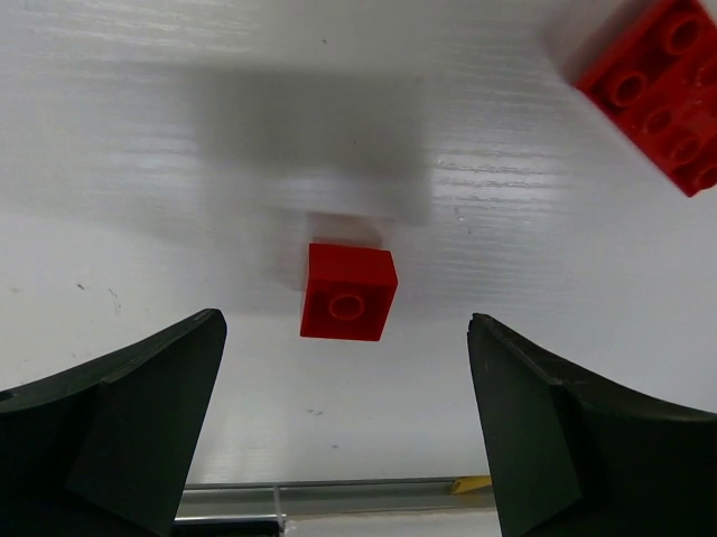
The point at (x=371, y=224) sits 7 inches from the camera.
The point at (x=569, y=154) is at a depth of 6 inches.
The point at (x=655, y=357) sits 9 inches from the camera.
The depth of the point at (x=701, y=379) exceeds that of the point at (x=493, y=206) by 4 inches.
